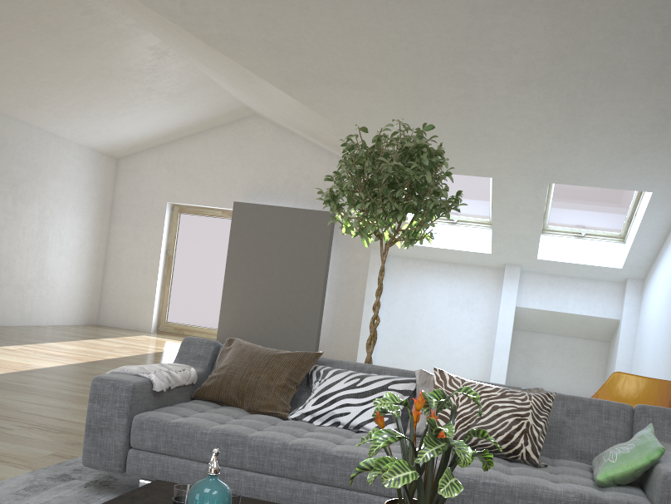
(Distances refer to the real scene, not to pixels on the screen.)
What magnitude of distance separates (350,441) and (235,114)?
9.34m

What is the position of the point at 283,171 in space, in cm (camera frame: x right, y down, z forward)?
(-81, -125, 1179)

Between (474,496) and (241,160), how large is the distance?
9794mm

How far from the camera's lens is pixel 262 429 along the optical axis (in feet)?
10.3

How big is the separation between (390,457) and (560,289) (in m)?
8.34

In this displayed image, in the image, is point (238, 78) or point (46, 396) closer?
point (46, 396)

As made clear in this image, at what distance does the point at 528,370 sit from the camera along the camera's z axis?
10573 mm

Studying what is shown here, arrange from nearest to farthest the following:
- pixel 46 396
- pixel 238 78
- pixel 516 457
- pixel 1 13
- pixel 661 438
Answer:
pixel 516 457, pixel 661 438, pixel 46 396, pixel 1 13, pixel 238 78

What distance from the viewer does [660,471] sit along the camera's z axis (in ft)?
8.58

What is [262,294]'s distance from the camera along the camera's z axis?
11.4 meters

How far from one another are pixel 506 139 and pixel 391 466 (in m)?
6.00

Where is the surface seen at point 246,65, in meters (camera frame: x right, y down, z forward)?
(-0.85, -1.76, 7.24)

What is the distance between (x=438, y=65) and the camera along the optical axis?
21.7 ft

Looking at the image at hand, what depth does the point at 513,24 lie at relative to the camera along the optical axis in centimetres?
598

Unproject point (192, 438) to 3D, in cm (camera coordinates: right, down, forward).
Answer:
(-59, 77, 300)

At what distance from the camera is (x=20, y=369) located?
652 centimetres

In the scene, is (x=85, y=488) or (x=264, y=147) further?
(x=264, y=147)

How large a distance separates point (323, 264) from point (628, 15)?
633 cm

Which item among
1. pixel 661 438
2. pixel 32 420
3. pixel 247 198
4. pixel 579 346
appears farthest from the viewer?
pixel 247 198

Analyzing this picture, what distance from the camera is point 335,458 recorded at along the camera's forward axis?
284 cm

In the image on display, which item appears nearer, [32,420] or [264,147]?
[32,420]

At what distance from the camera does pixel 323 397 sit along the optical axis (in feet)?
11.1

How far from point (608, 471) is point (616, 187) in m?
5.46
